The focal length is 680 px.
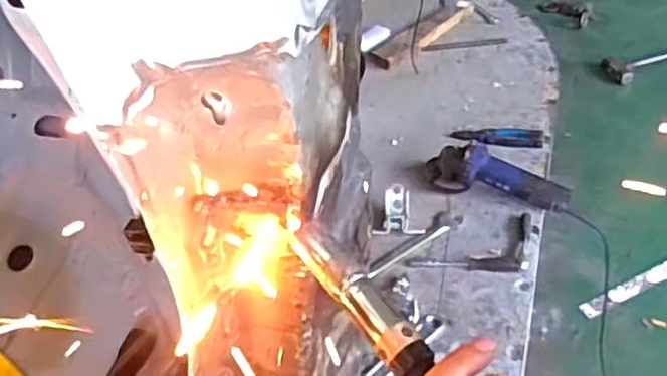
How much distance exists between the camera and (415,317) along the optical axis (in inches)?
46.43

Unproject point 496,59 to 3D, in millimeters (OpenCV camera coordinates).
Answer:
(454, -356, 1901)

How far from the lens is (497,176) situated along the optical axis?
1381 millimetres

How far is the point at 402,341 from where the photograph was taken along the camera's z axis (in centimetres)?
35.7

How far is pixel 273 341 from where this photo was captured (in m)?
0.487

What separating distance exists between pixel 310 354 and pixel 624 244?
1761 mm

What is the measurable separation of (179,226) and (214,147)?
0.054 m

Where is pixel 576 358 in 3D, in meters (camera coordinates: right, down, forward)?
(0.595, 0.418, 1.677)

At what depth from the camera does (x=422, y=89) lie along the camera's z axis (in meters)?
1.803

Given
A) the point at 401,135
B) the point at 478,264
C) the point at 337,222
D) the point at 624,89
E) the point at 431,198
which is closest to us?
the point at 337,222

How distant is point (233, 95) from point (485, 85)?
1498 millimetres

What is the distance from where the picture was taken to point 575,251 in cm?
196.2

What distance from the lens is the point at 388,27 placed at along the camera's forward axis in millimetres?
2026

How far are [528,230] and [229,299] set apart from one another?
97.8 cm

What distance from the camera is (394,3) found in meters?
2.003

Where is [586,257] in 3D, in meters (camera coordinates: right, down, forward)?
(0.710, 0.196, 1.924)

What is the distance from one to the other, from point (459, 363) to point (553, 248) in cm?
178.6

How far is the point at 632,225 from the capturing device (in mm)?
2020

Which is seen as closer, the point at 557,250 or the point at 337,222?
the point at 337,222

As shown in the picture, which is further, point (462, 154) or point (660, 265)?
point (660, 265)

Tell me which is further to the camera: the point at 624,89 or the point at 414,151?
the point at 624,89

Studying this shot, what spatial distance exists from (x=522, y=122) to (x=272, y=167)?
1.314 metres

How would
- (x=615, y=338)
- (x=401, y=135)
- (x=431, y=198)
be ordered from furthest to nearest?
(x=615, y=338), (x=401, y=135), (x=431, y=198)
